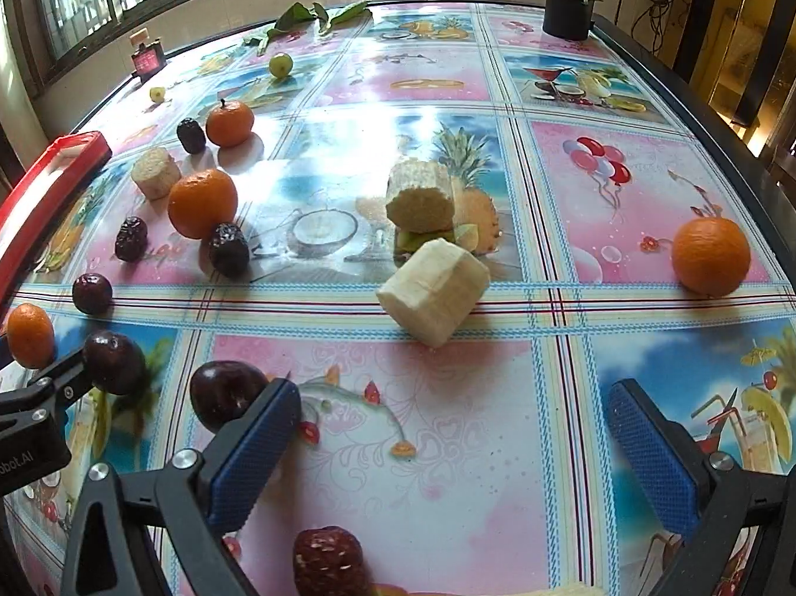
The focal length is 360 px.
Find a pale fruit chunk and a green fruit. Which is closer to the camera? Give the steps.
Pale fruit chunk: at (434, 290), depth: about 10.5 cm
Green fruit: at (280, 65), depth: about 25.0 cm
Comparison: 10.5 < 25.0
Answer: pale fruit chunk
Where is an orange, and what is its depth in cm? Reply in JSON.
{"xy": [710, 248], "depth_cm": 11.4}
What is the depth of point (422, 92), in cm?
22.9
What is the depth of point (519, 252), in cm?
14.4
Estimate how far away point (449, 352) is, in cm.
11.9
